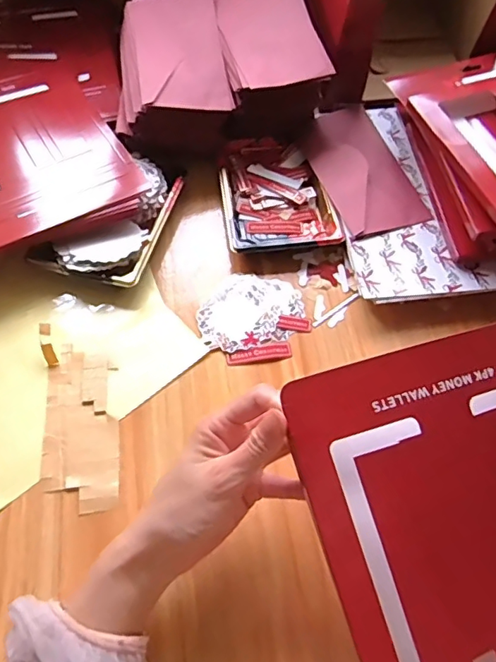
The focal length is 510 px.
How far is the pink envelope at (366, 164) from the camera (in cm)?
54.4
